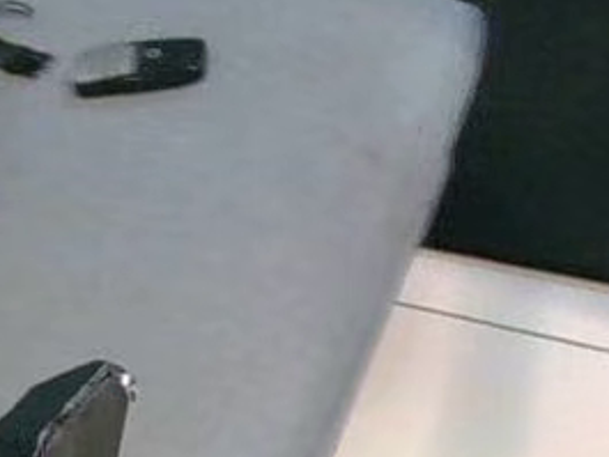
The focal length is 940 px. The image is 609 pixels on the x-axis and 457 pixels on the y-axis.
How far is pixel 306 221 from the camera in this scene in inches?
23.74

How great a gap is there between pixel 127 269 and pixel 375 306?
16.1 cm

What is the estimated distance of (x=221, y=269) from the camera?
585 mm

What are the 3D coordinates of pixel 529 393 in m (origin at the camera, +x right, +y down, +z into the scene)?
(0.208, 0.153, 0.847)

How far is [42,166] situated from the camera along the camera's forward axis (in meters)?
0.659

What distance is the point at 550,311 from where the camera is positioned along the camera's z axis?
0.897 metres

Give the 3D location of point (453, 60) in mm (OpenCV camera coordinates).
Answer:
(114, -127, 709)

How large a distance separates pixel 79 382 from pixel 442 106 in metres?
0.607

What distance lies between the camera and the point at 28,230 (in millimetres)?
624

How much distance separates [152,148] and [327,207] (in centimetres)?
13.6

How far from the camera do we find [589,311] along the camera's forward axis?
89.0 cm

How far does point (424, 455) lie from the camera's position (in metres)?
0.828

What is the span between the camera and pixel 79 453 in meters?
0.094

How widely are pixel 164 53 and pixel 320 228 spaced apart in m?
0.199

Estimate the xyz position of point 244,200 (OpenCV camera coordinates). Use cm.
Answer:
(-3.9, -1.8, 61.8)

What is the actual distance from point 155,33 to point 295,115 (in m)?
0.150

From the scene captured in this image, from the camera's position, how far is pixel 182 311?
56.8cm

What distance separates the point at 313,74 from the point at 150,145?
0.130 m
